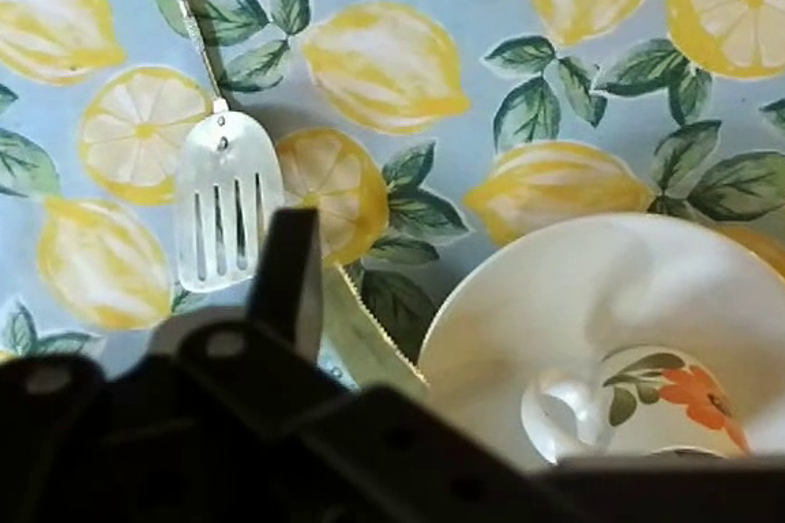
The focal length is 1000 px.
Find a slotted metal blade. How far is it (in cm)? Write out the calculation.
Location: (229, 199)
Endpoints: (230, 111), (230, 286)
Apparent size = 286 − 111 = 175 px
Real size ≈ 9.1 cm
Depth = focal length × real size / apparent size = 1000 × 9.1 / 175 = 52.0 cm
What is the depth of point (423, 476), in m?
0.086
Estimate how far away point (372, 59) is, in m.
0.512
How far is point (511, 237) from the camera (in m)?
0.530
